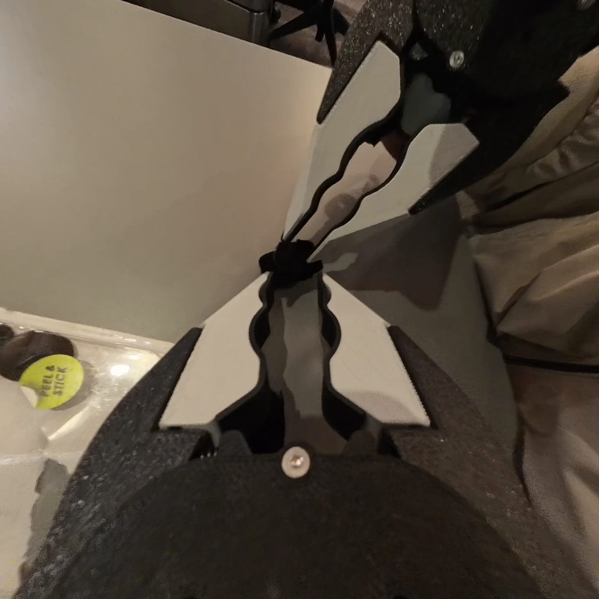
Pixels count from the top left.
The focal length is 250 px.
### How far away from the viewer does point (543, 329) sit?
The depth is 17.8 centimeters.

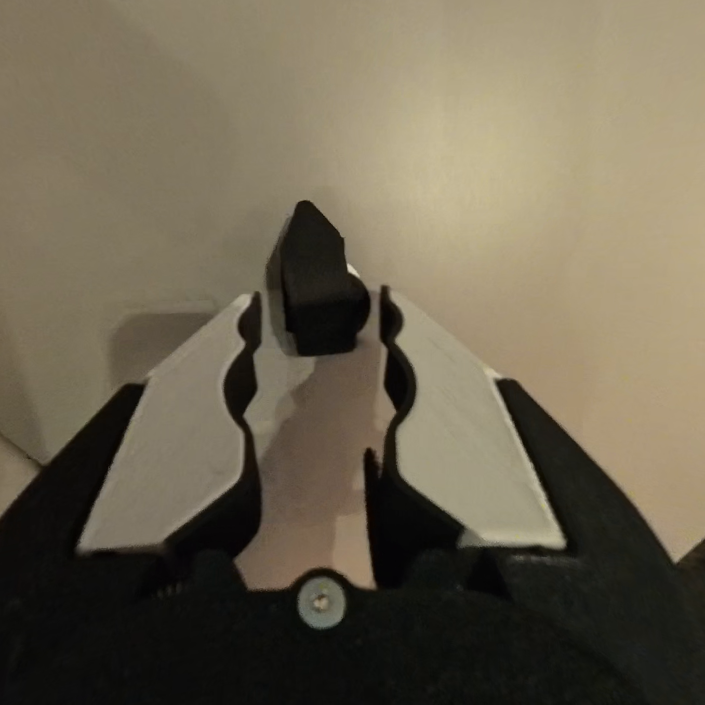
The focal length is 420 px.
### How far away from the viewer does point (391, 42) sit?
The depth is 14.7 centimeters.

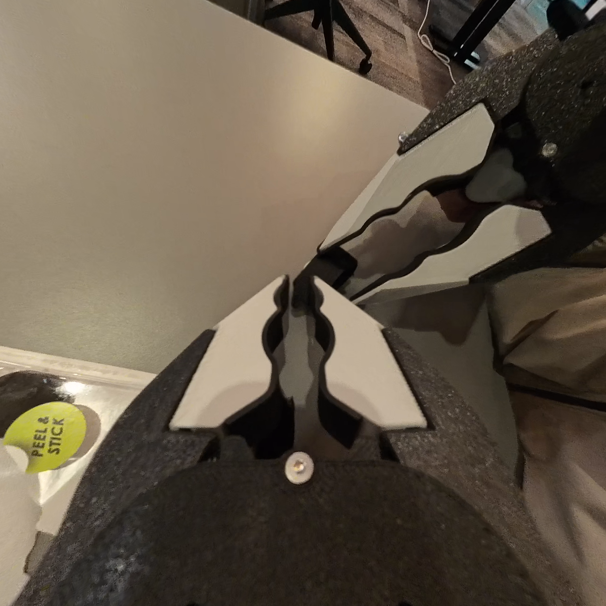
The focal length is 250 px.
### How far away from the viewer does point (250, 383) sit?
The depth is 7.4 centimeters.

